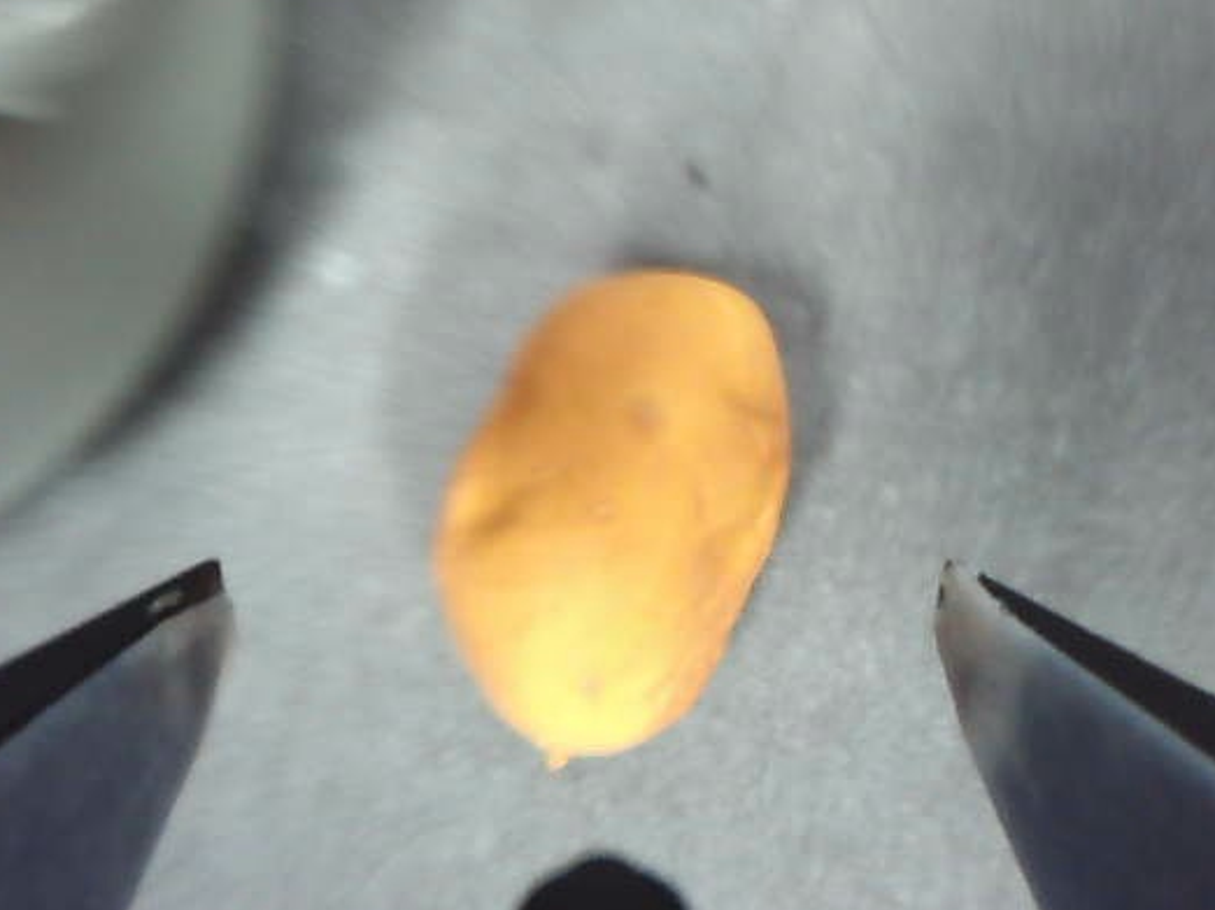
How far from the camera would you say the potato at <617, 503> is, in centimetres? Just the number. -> 18.3
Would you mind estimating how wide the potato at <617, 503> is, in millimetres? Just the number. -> 60
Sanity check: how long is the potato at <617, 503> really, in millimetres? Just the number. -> 92
